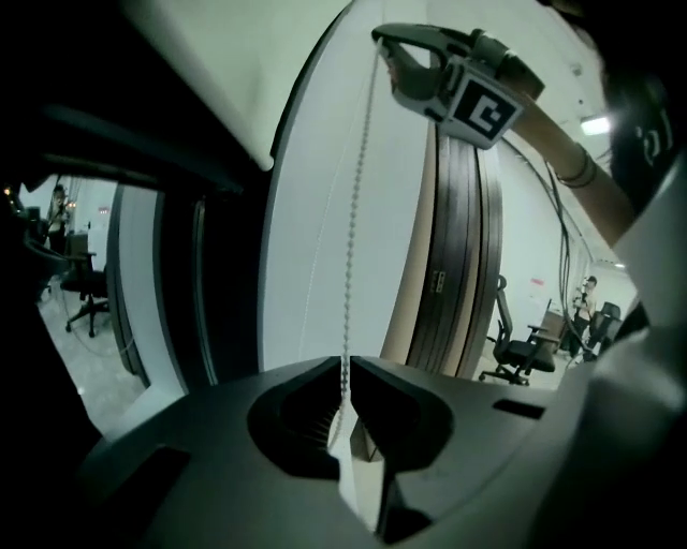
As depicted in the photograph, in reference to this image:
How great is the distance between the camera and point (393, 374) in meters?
0.072

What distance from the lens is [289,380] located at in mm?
66

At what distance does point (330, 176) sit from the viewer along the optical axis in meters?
0.246

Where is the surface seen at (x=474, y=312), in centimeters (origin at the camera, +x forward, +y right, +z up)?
(56.7, 55.5, -15.5)

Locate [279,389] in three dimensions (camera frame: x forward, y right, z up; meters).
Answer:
(0.058, -0.027, -0.048)

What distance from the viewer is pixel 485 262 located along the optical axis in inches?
20.56

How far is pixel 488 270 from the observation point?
527mm

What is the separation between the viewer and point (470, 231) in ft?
1.603

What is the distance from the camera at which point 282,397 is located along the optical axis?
0.053 meters

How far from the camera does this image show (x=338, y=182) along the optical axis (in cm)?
25.2

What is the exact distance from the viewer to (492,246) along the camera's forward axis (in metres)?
0.508
